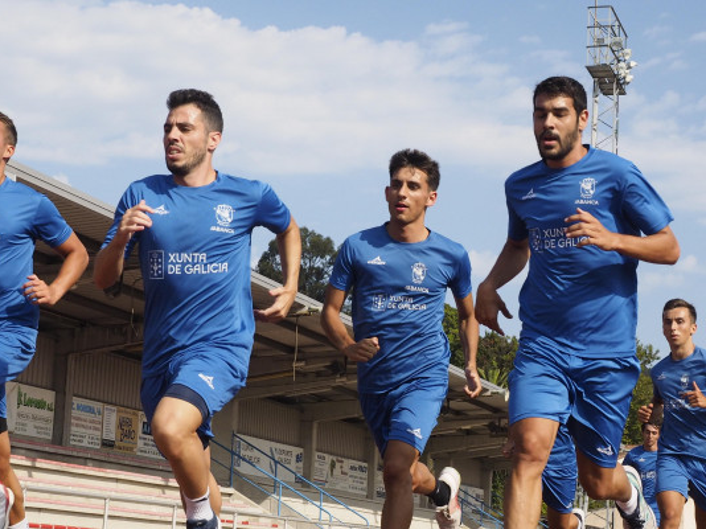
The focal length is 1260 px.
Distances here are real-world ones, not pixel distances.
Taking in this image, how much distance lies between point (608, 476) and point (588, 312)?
3.25ft

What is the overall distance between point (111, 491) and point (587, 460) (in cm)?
1908

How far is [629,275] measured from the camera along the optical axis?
20.1 ft

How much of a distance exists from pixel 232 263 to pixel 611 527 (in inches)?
1495

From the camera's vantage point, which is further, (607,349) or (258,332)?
(258,332)

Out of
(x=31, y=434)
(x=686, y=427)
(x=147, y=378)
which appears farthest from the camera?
(x=31, y=434)

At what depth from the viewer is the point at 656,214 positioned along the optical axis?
6.07 metres

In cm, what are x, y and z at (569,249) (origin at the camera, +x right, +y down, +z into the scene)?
(103, -7, 604)

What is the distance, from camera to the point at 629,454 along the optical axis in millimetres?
15133

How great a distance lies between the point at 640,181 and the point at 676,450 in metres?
4.88

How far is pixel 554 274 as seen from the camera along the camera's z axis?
6057 mm

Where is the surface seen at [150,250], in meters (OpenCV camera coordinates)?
(-0.96, -0.07, 5.89)

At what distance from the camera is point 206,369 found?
564 centimetres

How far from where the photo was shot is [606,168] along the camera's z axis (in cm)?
609

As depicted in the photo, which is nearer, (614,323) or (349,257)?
(614,323)

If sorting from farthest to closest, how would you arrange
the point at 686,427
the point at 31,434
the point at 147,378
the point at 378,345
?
the point at 31,434
the point at 686,427
the point at 378,345
the point at 147,378

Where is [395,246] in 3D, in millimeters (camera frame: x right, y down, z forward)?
(257, -106, 7527)

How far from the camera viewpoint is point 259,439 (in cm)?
3418

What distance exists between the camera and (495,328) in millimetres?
6634

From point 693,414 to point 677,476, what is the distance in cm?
52

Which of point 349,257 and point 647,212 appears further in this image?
point 349,257

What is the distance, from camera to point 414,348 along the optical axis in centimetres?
731

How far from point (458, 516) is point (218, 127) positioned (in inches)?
140
